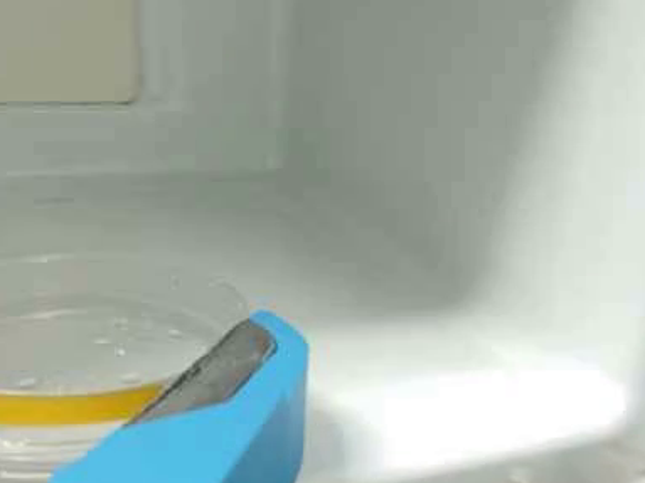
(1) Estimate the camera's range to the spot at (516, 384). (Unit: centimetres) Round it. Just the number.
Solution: 22
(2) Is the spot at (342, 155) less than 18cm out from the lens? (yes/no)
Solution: No.
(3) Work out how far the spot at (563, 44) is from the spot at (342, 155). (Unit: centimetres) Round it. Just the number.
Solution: 14
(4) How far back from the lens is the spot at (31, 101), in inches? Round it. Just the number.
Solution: 14
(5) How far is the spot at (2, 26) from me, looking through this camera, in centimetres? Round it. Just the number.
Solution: 35
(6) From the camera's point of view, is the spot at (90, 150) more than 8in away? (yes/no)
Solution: Yes.
